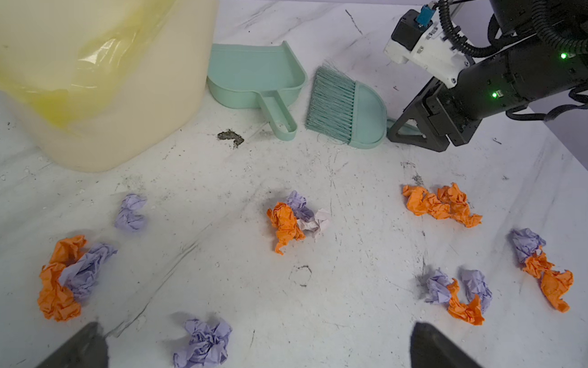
the lilac wad near (x=203, y=344) distance from the green dustpan near (x=254, y=74): 32.6 cm
the point at (x=42, y=325) distance from the yellow-lined bin near (x=72, y=20): 21.2 cm
the point at (x=152, y=10) distance from the point at (x=348, y=281): 28.2 cm
the point at (x=273, y=22) distance from the point at (x=515, y=340): 51.3 cm
